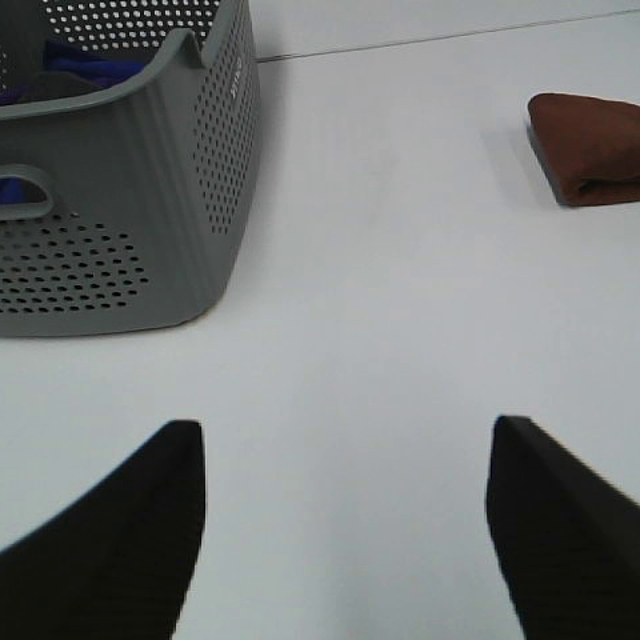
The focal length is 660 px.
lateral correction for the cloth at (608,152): Right
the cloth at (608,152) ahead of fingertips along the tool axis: 39.2 cm
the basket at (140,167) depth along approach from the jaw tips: 25.7 cm
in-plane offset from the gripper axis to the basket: Left: 10.6 cm and up: 0.8 cm
